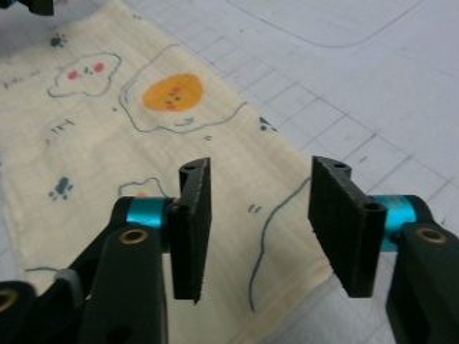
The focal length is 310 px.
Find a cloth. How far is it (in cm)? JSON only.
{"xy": [103, 108], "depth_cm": 21.1}
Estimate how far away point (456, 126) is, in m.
0.152
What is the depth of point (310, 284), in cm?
12.3
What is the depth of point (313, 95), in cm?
18.1
